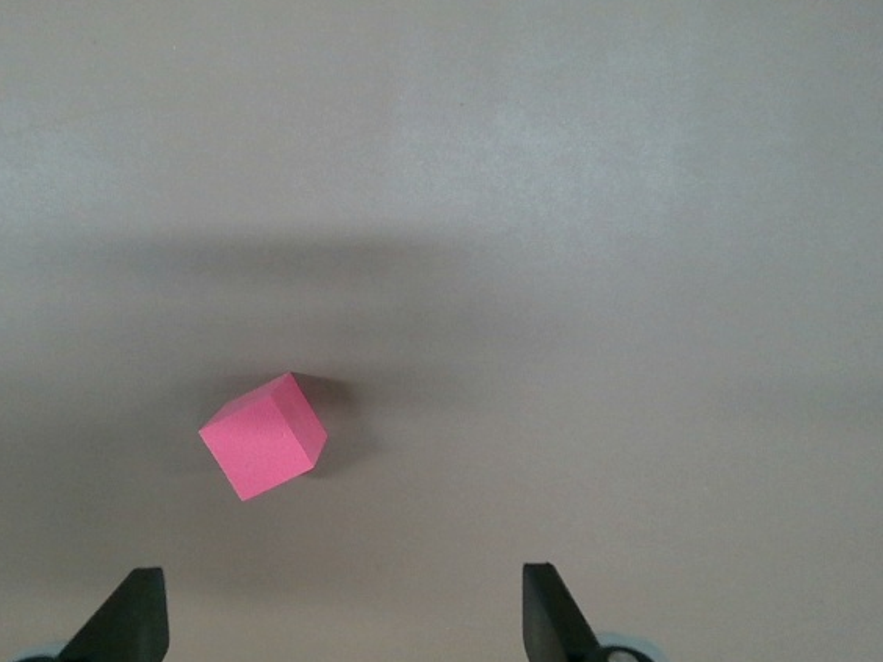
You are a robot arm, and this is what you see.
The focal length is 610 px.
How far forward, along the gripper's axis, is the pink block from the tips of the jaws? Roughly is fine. 25 cm.
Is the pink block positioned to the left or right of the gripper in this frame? Left.
